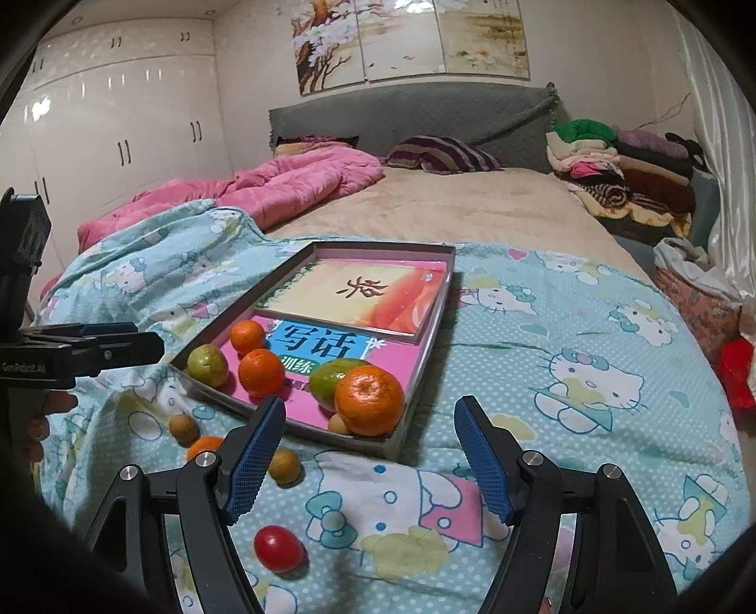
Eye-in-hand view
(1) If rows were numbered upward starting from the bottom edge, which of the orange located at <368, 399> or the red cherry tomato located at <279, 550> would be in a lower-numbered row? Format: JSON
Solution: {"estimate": "the red cherry tomato"}
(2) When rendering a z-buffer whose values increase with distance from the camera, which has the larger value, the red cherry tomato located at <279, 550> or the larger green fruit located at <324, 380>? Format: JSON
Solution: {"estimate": "the larger green fruit"}
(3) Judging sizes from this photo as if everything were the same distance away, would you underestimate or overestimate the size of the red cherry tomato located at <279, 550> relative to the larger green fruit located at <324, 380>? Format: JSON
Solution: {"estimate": "overestimate"}
